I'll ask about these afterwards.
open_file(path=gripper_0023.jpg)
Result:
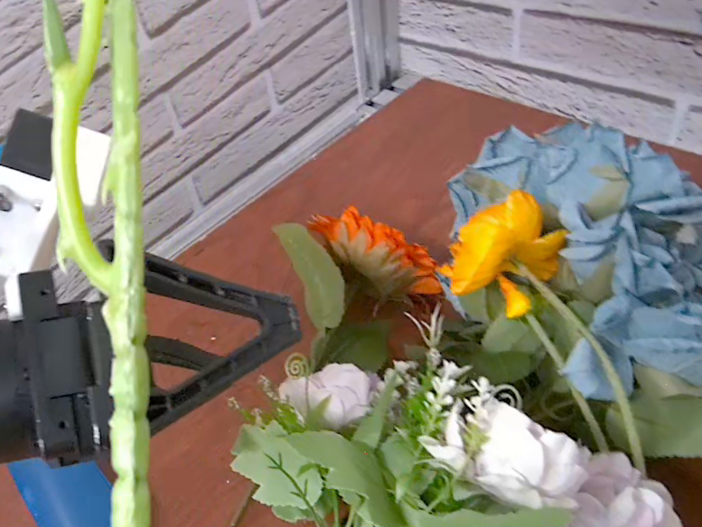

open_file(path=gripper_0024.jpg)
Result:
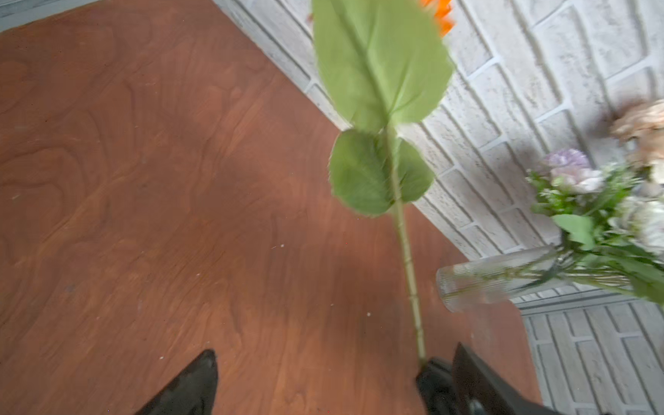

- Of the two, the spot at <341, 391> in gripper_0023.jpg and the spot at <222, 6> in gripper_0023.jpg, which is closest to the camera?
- The spot at <341, 391> in gripper_0023.jpg is in front.
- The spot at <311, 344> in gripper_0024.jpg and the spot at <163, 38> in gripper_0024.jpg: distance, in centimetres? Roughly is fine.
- roughly 38 cm
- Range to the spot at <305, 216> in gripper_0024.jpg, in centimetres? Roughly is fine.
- Roughly 35 cm.
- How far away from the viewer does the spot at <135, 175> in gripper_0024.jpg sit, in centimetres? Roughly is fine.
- Estimated at 24 cm.
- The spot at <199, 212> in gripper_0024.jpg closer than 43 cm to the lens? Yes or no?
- yes
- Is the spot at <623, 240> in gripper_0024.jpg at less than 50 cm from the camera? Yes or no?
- yes
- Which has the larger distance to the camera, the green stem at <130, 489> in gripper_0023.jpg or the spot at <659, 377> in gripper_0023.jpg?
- The farther one is the spot at <659, 377> in gripper_0023.jpg.
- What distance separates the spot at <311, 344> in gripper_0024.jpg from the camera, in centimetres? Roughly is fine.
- 29 cm.
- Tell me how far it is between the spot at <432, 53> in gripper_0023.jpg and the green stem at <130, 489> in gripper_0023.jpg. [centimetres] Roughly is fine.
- It comes to 70 cm.
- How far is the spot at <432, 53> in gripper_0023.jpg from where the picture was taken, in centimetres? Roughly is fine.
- 74 cm, roughly.
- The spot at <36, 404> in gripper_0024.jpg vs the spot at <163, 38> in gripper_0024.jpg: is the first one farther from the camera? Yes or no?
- no
